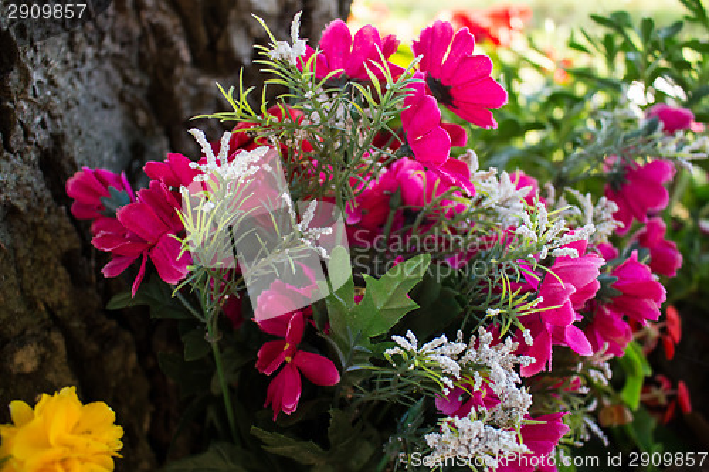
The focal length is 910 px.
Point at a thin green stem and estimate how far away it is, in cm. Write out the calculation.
Pixel: (223, 383)
Edge pixels: (209, 323), (237, 442)
Size in pixels = √((237 - 209)² + (442 - 323)²) = 122 px
Actual size ≈ 6.2 cm
Depth = focal length · actual size / size in pixels = 910 · 6.2 / 122 = 46.2 cm
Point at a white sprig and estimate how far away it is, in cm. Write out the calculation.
Pixel: (292, 47)
Edge pixels: (282, 58), (301, 12)
Size in pixels = √((301 - 282)² + (58 - 12)²) = 50 px
Actual size ≈ 2.3 cm
Depth = focal length · actual size / size in pixels = 910 · 2.3 / 50 = 41.9 cm
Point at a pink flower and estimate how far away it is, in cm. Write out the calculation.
Pixel: (562, 308)
Edge pixels: (532, 374), (587, 241)
Size in pixels = √((587 - 532)² + (374 - 241)²) = 144 px
Actual size ≈ 6.9 cm
Depth = focal length · actual size / size in pixels = 910 · 6.9 / 144 = 43.6 cm
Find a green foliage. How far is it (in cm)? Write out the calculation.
Pixel: (372, 304)
Edge pixels: (332, 336), (427, 254)
Size in pixels = √((427 - 332)² + (336 - 254)²) = 125 px
Actual size ≈ 6.0 cm
Depth = focal length · actual size / size in pixels = 910 · 6.0 / 125 = 43.7 cm
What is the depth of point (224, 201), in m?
0.408
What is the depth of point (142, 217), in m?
0.437
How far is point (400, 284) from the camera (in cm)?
43.5
